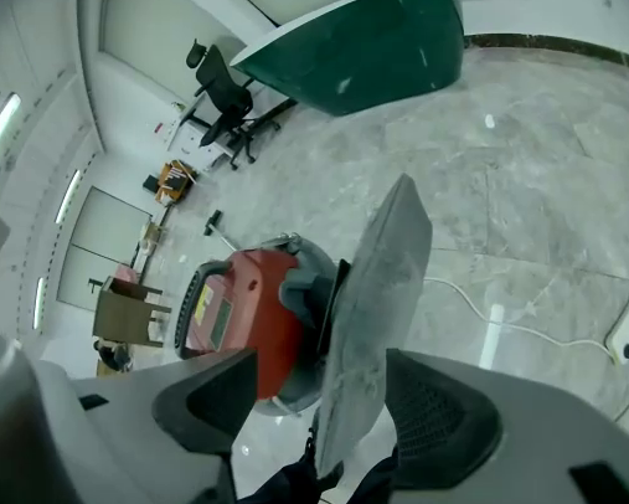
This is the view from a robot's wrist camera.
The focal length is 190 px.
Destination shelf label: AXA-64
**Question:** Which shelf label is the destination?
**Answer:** The destination shelf label is AXA-64.

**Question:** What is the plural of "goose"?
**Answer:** It's "geese".

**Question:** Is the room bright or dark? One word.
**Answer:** Bright

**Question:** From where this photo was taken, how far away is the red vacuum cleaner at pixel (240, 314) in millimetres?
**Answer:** 185 millimetres

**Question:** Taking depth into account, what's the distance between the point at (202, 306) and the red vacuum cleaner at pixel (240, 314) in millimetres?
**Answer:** 120 millimetres

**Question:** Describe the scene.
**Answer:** A wide-angle, tilted view shows a white-walled room with a pale, marble-like tiled floor. A grey flat item is near the gripper's two jaws, with a red and grey machine just behind it. Further back are a dark green curved object, a black office chair and some wooden furniture.

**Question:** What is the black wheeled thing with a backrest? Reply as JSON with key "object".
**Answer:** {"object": "office chair"}

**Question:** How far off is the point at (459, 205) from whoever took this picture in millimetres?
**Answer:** 482 millimetres

